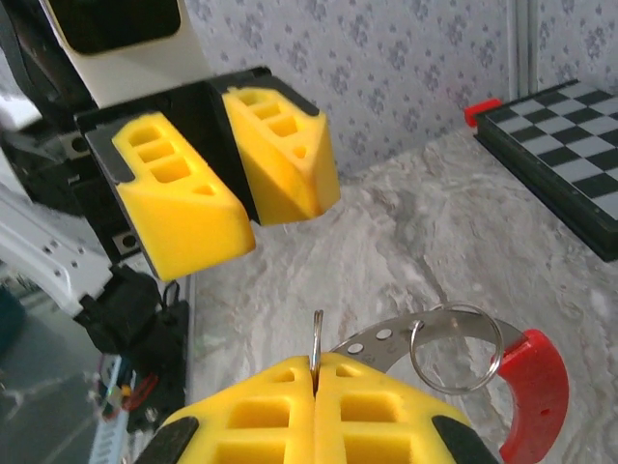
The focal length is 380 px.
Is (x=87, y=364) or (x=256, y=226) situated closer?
(x=87, y=364)

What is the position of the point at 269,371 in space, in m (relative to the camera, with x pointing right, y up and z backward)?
(-0.009, -0.030, -0.082)

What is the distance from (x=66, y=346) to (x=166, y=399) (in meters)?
0.284

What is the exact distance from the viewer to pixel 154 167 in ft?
0.365

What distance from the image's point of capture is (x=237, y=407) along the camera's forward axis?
7.0 centimetres

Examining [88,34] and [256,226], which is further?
[256,226]

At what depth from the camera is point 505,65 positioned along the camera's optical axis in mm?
743

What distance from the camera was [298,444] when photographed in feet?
0.186

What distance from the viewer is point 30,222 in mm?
385

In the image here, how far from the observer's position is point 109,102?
5.75 inches

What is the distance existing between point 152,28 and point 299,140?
0.251 ft

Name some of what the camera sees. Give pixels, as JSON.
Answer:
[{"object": "thin wire ring", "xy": [316, 333]}]

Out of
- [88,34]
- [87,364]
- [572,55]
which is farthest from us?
[572,55]

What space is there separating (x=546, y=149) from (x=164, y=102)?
1.770 ft

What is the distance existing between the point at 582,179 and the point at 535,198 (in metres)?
0.067

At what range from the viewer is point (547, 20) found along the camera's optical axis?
65.9 centimetres

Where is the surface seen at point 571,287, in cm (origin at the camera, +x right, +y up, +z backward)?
(27.6, -5.8, -39.6)

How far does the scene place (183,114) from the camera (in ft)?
0.510
